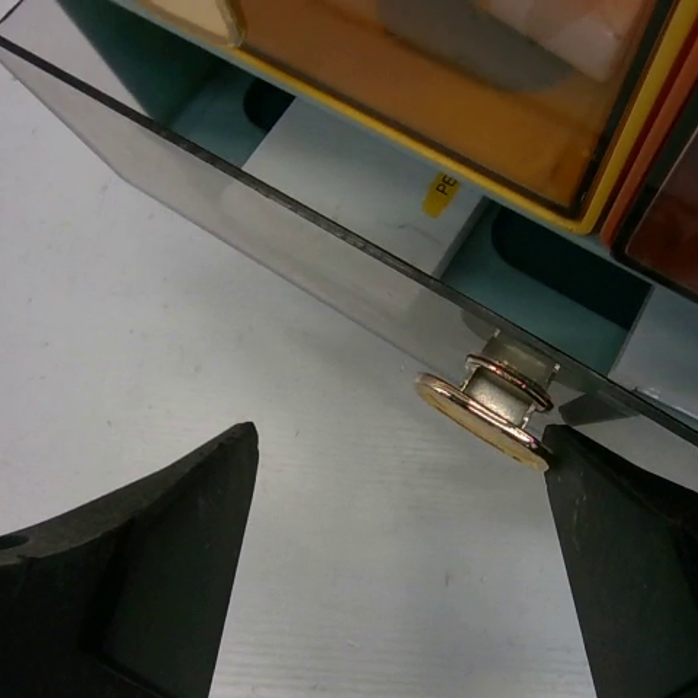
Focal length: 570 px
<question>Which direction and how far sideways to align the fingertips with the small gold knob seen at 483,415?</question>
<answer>right 0.020 metres</answer>
